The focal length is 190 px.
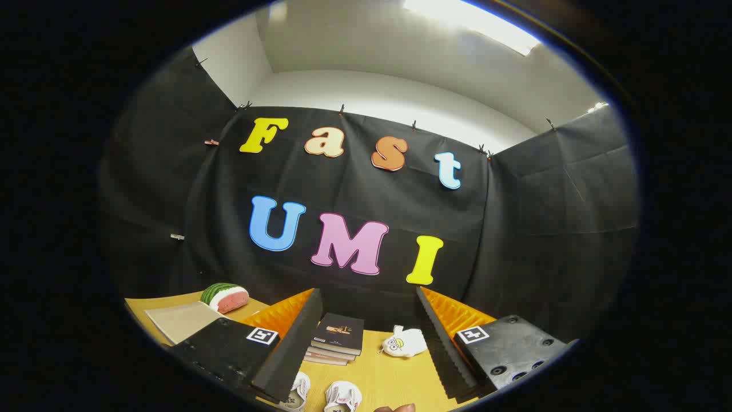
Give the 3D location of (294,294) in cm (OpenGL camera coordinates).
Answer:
(-40.9, -49.6, -85.7)

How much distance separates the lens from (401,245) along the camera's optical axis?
97.1 cm

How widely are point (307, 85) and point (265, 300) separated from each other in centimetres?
218.8

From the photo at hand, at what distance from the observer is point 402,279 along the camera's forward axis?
937 millimetres

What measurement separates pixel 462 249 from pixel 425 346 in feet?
2.256

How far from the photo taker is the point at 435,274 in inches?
37.87

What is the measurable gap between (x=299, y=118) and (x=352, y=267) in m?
1.144

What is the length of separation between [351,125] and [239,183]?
0.829 metres

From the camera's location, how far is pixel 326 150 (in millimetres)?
1029

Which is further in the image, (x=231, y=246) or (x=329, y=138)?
(x=329, y=138)

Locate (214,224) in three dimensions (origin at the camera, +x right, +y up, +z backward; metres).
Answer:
(-0.959, -0.074, -0.846)

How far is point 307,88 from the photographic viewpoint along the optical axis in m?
1.425

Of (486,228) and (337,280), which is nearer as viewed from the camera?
(337,280)

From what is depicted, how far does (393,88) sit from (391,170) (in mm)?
1358

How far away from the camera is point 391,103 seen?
150.9 cm

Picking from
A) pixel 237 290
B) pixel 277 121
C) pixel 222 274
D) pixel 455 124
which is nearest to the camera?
pixel 237 290

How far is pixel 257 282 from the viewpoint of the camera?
838mm

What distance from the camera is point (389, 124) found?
1.119 metres

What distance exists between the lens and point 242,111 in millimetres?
1043

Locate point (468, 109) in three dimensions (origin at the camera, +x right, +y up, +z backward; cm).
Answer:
(114.8, 142.2, -167.6)

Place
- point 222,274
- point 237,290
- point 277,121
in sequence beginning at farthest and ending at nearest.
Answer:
point 277,121 > point 222,274 > point 237,290

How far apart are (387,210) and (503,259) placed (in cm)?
77.0

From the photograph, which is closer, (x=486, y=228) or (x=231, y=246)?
(x=231, y=246)
